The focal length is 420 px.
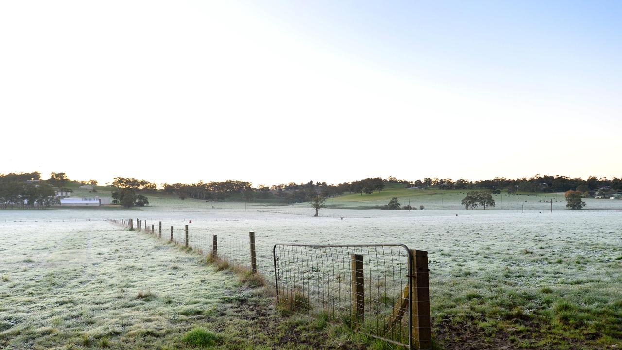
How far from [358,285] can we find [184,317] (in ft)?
12.0

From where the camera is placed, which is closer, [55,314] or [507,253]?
[55,314]

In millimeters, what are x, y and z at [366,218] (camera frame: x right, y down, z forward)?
(9888, 7797, 74812)

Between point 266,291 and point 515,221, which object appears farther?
point 515,221

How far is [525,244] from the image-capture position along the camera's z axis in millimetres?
19000

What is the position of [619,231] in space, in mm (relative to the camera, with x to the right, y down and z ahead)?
(18338, 3362, 24781)

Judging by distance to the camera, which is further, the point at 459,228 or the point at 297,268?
the point at 459,228

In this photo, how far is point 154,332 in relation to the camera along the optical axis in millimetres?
7543

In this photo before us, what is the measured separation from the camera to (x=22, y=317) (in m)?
8.45

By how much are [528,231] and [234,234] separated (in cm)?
2146

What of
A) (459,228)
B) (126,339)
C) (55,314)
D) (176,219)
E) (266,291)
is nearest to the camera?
(126,339)

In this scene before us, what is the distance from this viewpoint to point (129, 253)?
765 inches

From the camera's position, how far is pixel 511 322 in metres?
7.55

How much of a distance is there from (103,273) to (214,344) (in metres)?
8.92

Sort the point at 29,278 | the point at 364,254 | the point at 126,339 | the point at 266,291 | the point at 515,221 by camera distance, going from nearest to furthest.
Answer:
the point at 126,339, the point at 266,291, the point at 29,278, the point at 364,254, the point at 515,221

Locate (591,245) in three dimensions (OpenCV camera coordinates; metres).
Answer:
(11.88, 3.00, 17.70)

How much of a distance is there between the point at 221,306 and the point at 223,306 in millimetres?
53

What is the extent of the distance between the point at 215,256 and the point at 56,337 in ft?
26.4

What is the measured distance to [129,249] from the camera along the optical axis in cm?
2142

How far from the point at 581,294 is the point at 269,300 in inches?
266

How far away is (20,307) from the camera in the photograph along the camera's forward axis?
9188 mm

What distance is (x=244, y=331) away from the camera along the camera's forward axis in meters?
7.60

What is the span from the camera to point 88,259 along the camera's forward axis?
58.6ft
